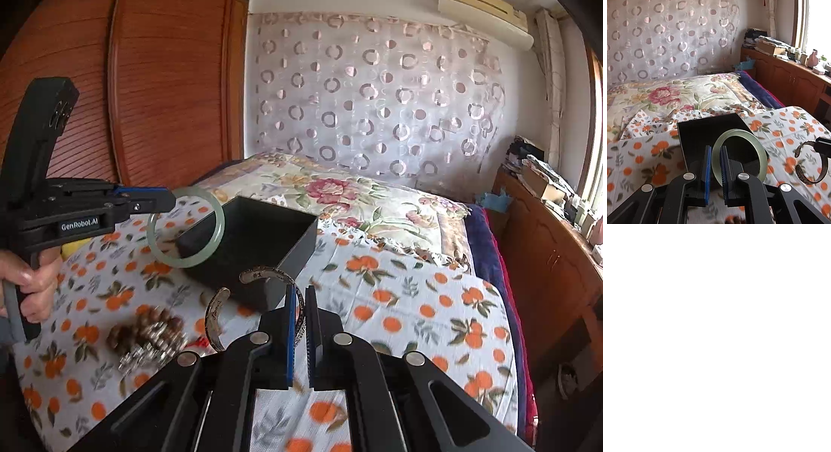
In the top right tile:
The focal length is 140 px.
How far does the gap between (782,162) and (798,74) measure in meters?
1.361

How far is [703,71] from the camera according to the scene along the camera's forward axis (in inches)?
83.03

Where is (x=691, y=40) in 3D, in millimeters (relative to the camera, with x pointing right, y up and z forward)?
(-402, 1056, 1765)

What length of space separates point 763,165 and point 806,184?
0.158 m

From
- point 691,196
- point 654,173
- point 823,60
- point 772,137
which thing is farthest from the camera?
point 823,60

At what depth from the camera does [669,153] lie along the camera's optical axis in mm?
259

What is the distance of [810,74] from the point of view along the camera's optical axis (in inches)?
44.05

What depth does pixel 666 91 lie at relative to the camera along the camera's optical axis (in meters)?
1.069

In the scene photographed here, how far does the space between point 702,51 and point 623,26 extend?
127.7 centimetres

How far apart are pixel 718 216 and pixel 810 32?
2.204 metres

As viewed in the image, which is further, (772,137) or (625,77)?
(625,77)

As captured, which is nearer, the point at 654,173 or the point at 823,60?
the point at 654,173

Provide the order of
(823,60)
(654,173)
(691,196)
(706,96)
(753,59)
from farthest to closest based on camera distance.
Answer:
(753,59) → (823,60) → (706,96) → (654,173) → (691,196)

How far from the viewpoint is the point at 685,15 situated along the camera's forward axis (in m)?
1.513

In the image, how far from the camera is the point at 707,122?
27.4 centimetres

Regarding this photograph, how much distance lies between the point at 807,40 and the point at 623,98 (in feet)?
7.696

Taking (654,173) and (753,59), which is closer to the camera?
(654,173)

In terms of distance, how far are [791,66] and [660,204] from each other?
64.25 inches

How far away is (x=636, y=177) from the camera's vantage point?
0.659ft

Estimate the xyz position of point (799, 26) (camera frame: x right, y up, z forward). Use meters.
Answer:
(1.169, 1.237, 1.419)

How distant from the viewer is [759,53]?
1.761 m

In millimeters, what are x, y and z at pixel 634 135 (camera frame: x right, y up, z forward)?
(-423, -112, 581)

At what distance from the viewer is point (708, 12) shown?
1.601m
